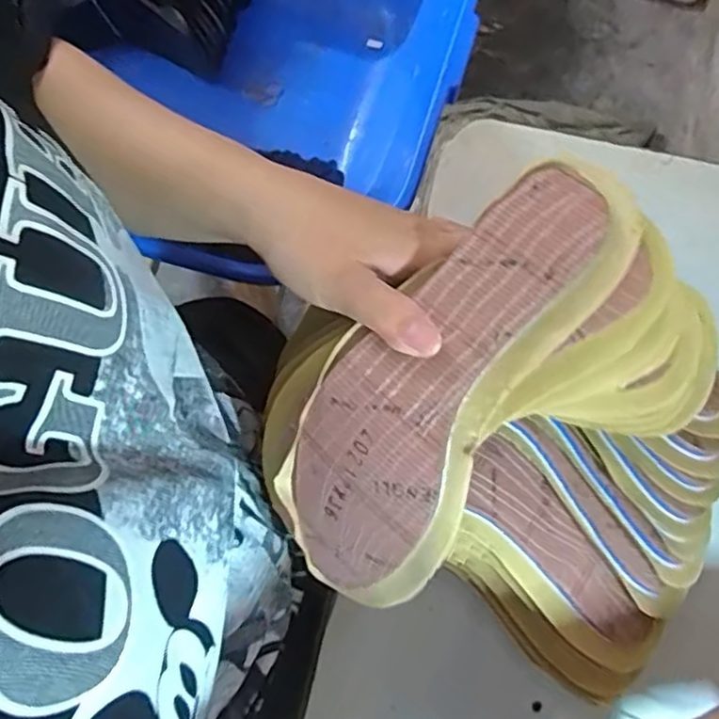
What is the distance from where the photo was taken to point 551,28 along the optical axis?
5.134 feet

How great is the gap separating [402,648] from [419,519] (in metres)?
0.162

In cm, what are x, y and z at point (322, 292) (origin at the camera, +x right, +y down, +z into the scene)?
(-1.8, -3.2, 32.2)

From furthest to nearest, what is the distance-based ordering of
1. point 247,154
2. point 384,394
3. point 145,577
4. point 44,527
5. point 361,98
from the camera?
1. point 361,98
2. point 247,154
3. point 384,394
4. point 145,577
5. point 44,527

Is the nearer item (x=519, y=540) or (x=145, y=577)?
(x=145, y=577)

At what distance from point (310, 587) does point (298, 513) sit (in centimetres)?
12.3

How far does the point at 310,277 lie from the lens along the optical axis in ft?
1.054

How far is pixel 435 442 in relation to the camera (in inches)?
11.62

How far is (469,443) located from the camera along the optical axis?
299 mm

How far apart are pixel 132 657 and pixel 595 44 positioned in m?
1.691

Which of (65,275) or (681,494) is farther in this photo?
(681,494)

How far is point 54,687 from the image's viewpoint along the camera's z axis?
0.177m

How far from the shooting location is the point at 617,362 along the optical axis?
12.01 inches

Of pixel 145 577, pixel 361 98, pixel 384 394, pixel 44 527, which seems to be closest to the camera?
pixel 44 527

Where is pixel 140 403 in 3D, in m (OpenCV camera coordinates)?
(-0.086, 0.017, 0.263)

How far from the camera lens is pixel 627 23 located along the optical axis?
5.173ft

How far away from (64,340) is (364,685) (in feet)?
0.967

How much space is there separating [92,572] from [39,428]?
62 millimetres

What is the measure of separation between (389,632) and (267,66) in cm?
64.1

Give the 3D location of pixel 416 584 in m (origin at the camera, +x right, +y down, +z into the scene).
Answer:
(0.027, 0.107, 0.318)

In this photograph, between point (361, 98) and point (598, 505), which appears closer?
point (598, 505)

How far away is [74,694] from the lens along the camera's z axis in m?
0.182

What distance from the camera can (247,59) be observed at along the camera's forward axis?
0.781 meters
